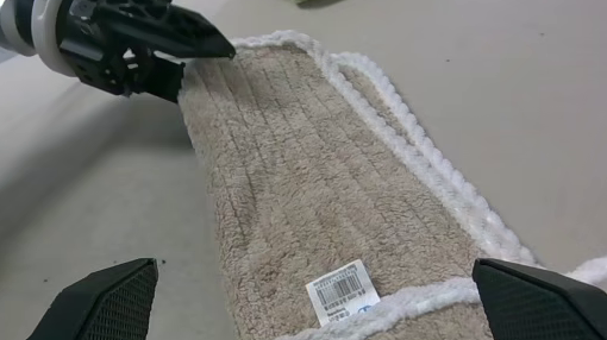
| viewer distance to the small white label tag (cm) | 19 |
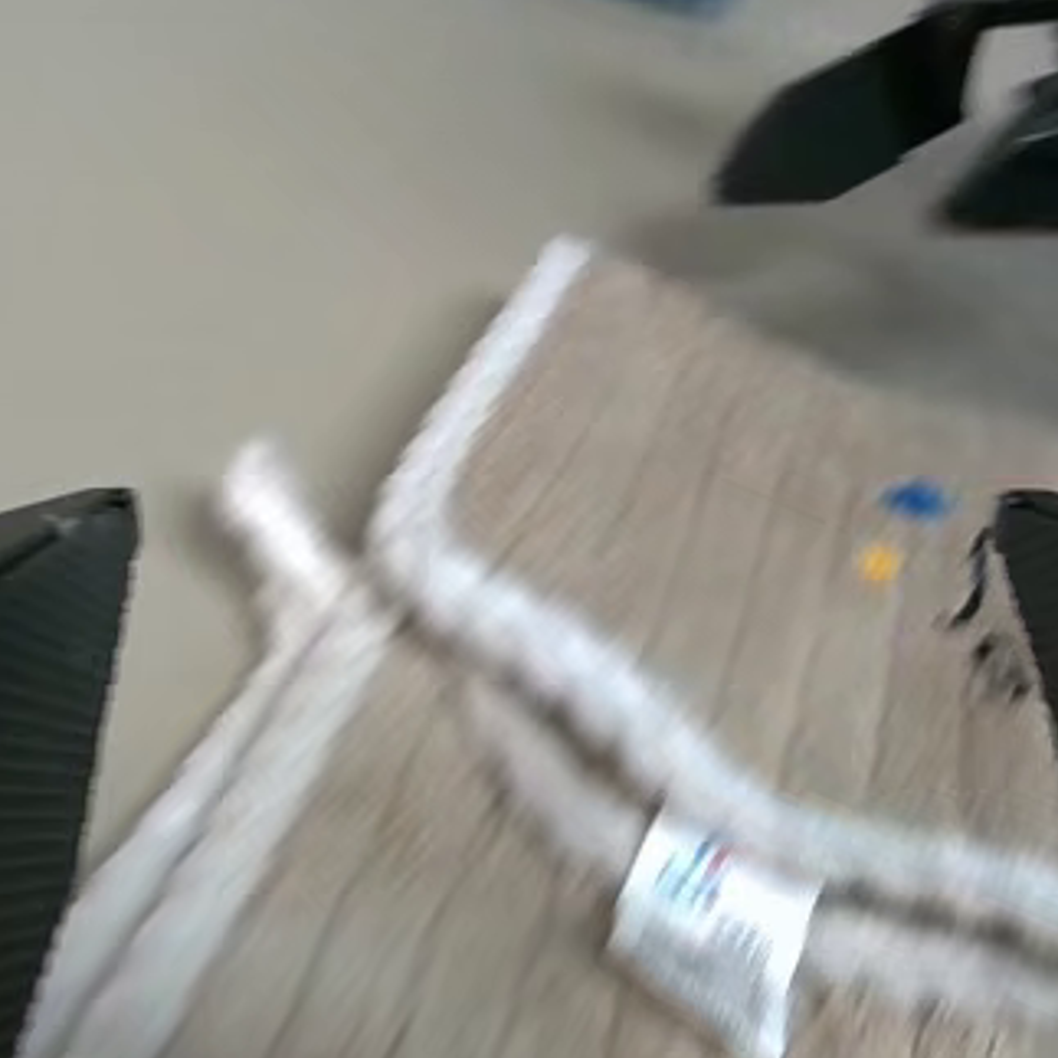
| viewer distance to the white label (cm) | 17 |
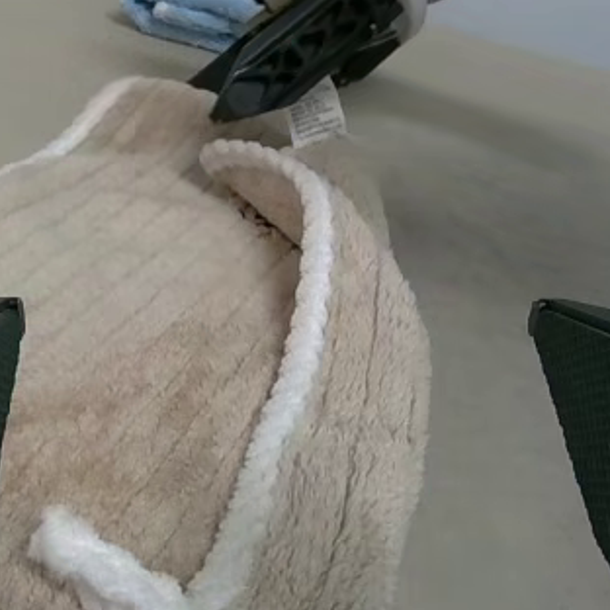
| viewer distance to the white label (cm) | 33 |
